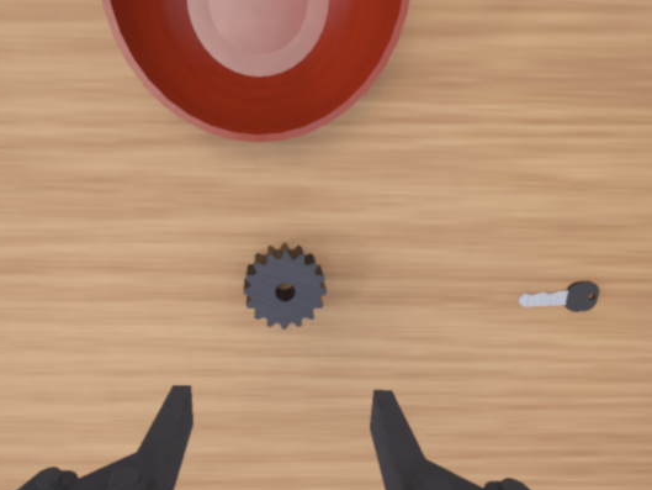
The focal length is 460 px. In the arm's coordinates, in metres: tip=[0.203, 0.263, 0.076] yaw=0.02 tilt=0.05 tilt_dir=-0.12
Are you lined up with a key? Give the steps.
Key: pixel (566, 298)
Where the gripper would land: (273, 261)
Error right in the image: about 0.168 m
Error up in the image: about -0.027 m
Image right, in the arm's axes = (cos(yaw), sin(yaw)) = (cos(0.02), sin(0.02)) = (1.000, 0.020)
Image up, in the arm's axes = (-sin(yaw), cos(yaw)) = (-0.020, 1.000)
Move = error right * image right + error up * image up = 0.168 * (1.000, 0.020) + (-0.027) * (-0.020, 1.000) = (0.169, -0.024) m
Target = tip + move = (0.203, 0.263) + (0.169, -0.024) = (0.372, 0.239) m
Length of the move = sqrt(0.169^2 + (-0.024)^2) = 0.171 m
Lined up (within 0.02 m)? 0.171 >= 0.02, so no
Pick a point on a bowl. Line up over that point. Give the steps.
Bowl: pixel (256, 48)
Where the gripper would land: (273, 261)
Error right in the image: about -0.008 m
Error up in the image: about 0.098 m
Image right, in the arm's axes = (cos(yaw), sin(yaw)) = (cos(0.02), sin(0.02)) = (1.000, 0.020)
Image up, in the arm's axes = (-sin(yaw), cos(yaw)) = (-0.020, 1.000)
Move = error right * image right + error up * image up = -0.008 * (1.000, 0.020) + 0.098 * (-0.020, 1.000) = (-0.010, 0.098) m
Target = tip + move = (0.203, 0.263) + (-0.010, 0.098) = (0.193, 0.361) m
Length of the move = sqrt((-0.010)^2 + 0.098^2) = 0.099 m
Lined up before moving (within 0.02 m)? 0.099 >= 0.02, so no
